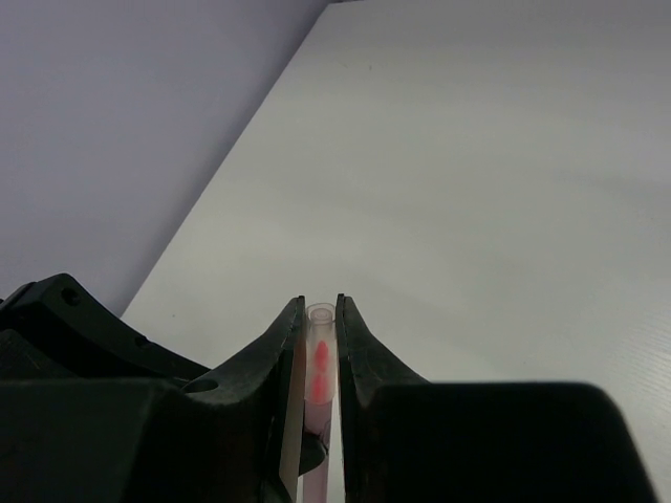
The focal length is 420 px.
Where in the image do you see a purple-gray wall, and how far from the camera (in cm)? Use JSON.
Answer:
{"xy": [135, 105], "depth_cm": 54.8}

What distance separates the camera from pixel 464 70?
45.9 cm

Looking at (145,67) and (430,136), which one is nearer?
(430,136)

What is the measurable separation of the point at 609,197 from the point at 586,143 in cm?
5.8

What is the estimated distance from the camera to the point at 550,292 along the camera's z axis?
31.7cm

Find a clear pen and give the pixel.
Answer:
(320, 362)

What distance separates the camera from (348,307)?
0.133m

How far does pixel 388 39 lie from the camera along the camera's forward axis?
0.552 metres

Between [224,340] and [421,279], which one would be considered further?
[224,340]

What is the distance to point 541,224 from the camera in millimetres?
343

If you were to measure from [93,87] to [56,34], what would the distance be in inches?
2.49

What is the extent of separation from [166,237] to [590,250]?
22.13 inches

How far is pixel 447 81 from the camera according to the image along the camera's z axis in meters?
0.466

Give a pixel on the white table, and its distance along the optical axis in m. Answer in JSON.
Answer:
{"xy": [503, 158], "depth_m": 0.387}

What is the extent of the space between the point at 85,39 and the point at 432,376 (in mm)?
541

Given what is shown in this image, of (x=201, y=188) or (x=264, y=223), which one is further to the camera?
(x=201, y=188)

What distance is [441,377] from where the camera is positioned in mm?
332

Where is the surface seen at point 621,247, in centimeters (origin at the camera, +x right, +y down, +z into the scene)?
(21.1, -0.5, 30.5)

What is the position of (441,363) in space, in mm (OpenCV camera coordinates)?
(85, 89, 337)

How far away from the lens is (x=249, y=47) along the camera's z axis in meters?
0.627
